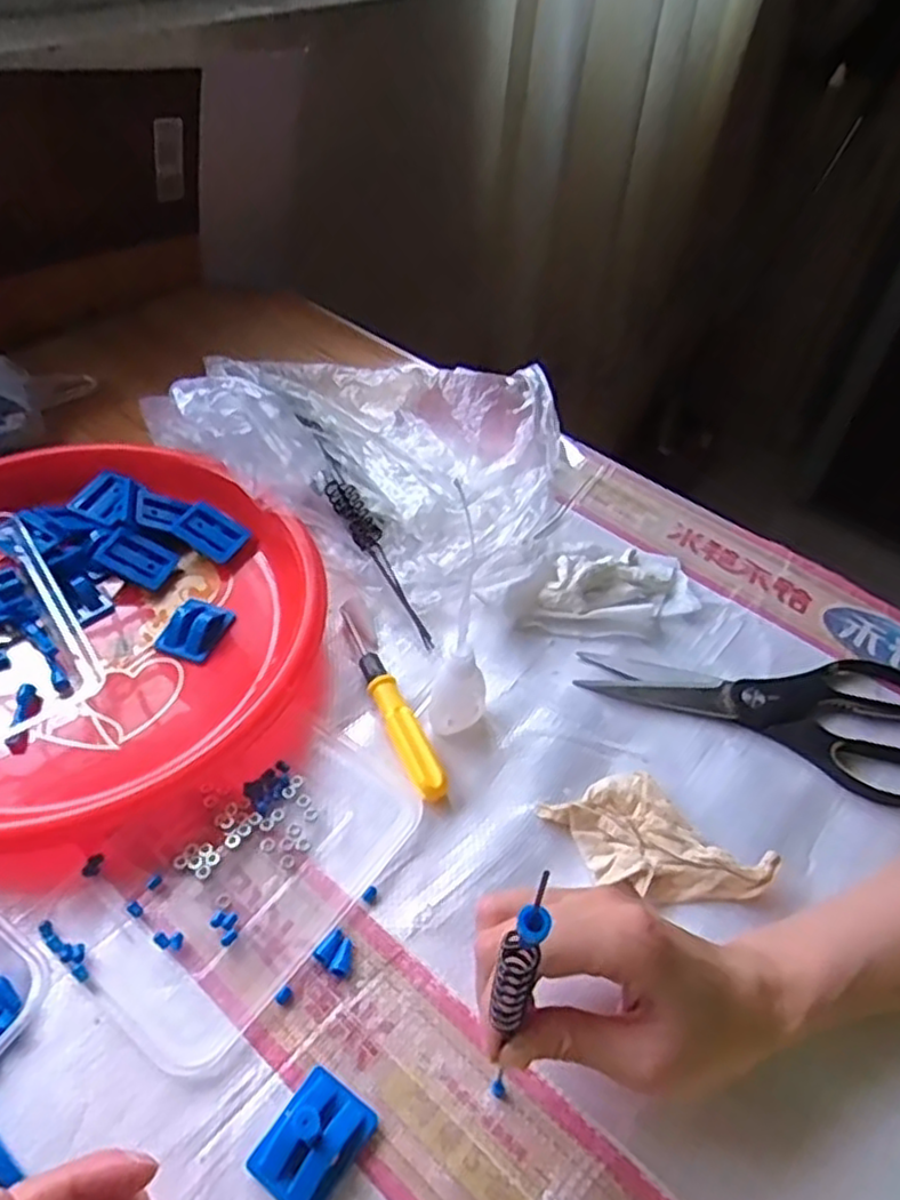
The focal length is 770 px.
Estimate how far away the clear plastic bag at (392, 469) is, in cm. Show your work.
Edge pixels: (147, 429), (560, 429)
True span ≈ 28.9 cm
Span in pixels = 560 − 147 = 413 px
Distance = focal length × true span ÷ span in pixels = 770 × 28.9 ÷ 413 = 53.9 cm
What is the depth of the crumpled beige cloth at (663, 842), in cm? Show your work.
Edge pixels: (537, 811), (779, 864)
True span ≈ 12.8 cm
Span in pixels = √((779 − 537)² + (864 − 811)²) = 248 px
Distance = focal length × true span ÷ span in pixels = 770 × 12.8 ÷ 248 = 39.7 cm
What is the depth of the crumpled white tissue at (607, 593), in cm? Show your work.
Edge pixels: (514, 598), (701, 602)
True span ≈ 12.4 cm
Span in pixels = √((701 − 514)² + (602 − 598)²) = 187 px
Distance = focal length × true span ÷ span in pixels = 770 × 12.4 ÷ 187 = 51.1 cm
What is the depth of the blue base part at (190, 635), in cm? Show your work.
Edge pixels: (213, 604), (174, 659)
True span ≈ 4.1 cm
Span in pixels = √((213 − 174)² + (659 − 604)²) = 67 px
Distance = focal length × true span ÷ span in pixels = 770 × 4.1 ÷ 67 = 47.1 cm
